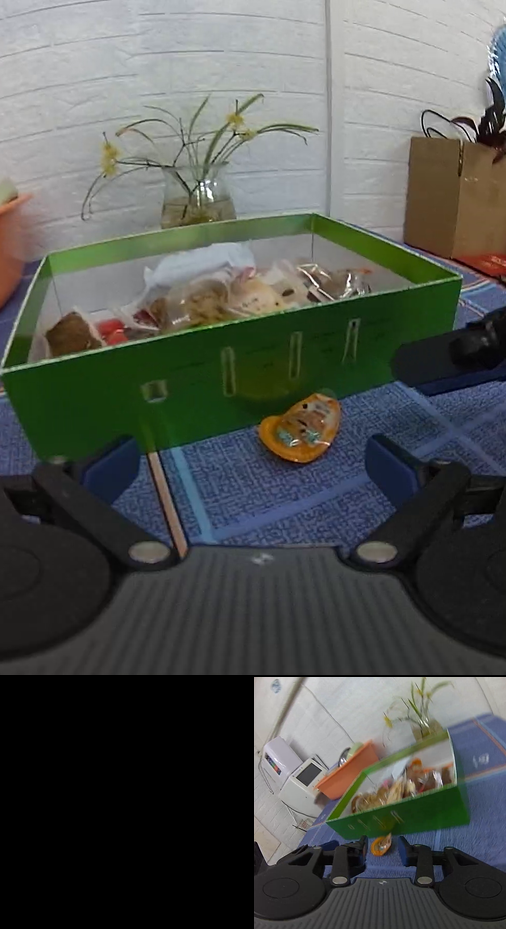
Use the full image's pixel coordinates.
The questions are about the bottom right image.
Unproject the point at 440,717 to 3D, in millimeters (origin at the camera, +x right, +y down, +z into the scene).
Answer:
(241, -343, 468)

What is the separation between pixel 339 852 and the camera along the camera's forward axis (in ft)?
0.27

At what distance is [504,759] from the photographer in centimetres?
18.3

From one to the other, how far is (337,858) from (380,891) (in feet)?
0.12

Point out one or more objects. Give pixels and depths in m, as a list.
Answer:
- orange-wrapped snack (382, 847): 0.225 m

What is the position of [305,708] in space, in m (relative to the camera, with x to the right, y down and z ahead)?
(-0.426, -0.535, 0.611)

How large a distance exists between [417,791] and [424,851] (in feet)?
0.48

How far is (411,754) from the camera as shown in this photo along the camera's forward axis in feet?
1.11

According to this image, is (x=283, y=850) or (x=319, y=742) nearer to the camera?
(x=319, y=742)

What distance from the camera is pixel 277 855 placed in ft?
2.87

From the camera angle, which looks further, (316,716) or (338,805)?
(316,716)

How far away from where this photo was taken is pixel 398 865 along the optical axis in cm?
19.0

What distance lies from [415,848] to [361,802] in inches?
7.01

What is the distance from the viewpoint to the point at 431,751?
1.020 ft

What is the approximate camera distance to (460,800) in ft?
0.46

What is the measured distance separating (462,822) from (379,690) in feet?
1.93

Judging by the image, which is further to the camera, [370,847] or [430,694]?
[430,694]

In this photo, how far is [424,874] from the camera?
0.06 meters
